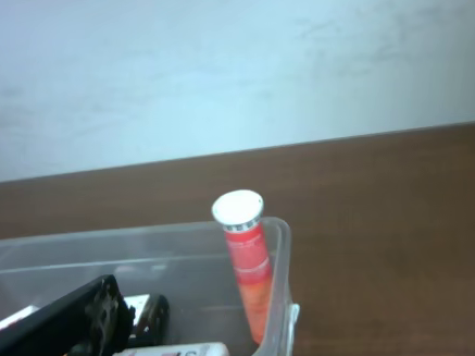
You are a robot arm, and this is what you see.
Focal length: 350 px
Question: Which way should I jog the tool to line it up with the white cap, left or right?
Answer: left

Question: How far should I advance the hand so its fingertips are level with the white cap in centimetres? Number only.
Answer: 13

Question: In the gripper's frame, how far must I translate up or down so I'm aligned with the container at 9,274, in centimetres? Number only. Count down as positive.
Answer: 17

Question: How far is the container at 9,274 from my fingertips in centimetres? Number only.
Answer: 38

